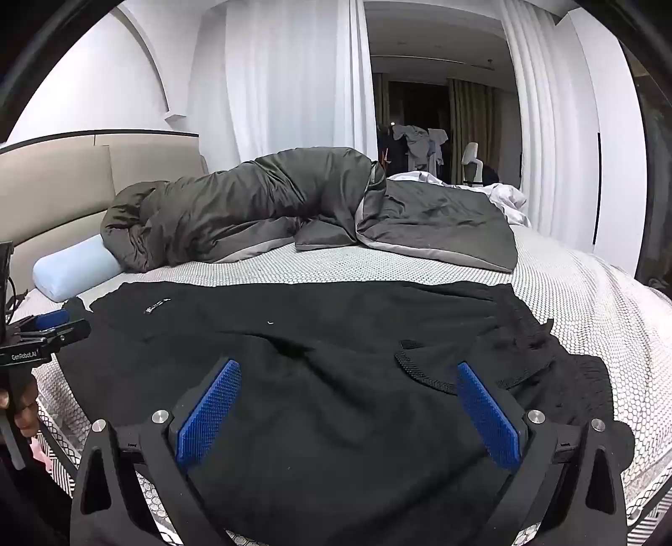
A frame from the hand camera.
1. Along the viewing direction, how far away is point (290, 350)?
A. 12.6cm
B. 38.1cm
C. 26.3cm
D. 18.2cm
C.
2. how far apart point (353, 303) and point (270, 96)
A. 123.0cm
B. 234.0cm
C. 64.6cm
B.
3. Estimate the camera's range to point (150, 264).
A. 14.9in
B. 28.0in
B.
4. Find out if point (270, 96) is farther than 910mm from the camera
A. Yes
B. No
A.
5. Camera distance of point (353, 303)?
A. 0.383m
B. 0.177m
A.
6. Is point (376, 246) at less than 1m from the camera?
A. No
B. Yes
B.
